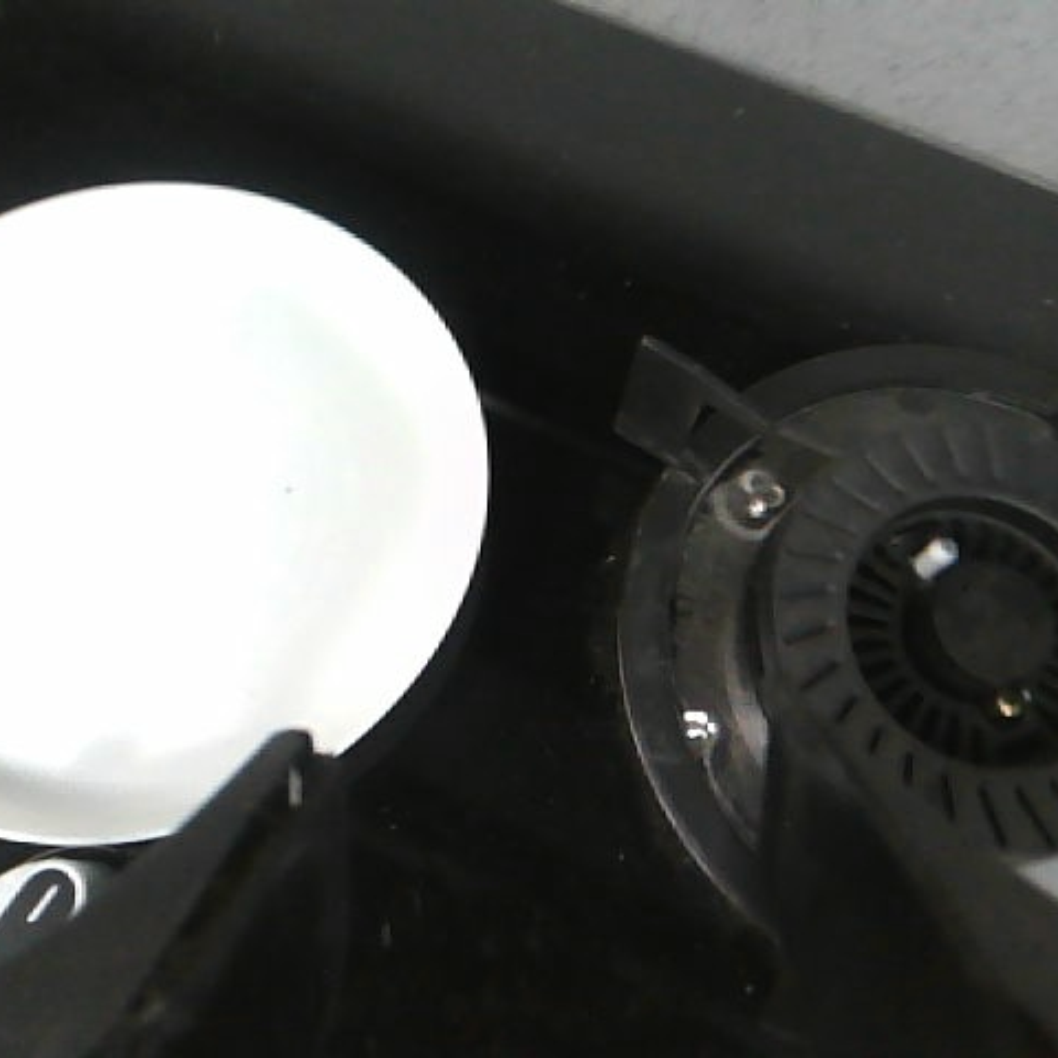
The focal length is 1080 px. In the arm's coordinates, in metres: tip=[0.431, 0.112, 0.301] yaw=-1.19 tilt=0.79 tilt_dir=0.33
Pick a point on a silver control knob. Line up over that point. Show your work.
Silver control knob: at (20, 915)
Spot straight below the gripper: (524, 916)
Gap right in the picture ~ -0.104 m
Gap up in the picture ~ -0.002 m
Picture right, in the arm's axes = (cos(yaw), sin(yaw)) = (cos(-1.19), sin(-1.19)) = (0.372, -0.928)
Picture up, in the arm's axes = (-sin(yaw), cos(yaw)) = (0.928, 0.372)
Move = gap right * picture right + gap up * picture up = -0.104 * (0.372, -0.928) + (-0.002) * (0.928, 0.372) = (-0.041, 0.096) m
Target = tip + move = (0.431, 0.112) + (-0.041, 0.096) = (0.390, 0.208) m
Length of the move = sqrt((-0.041)**2 + 0.096**2) = 0.104 m
Already lined up (within 0.02 m)? 0.104 >= 0.02, so no
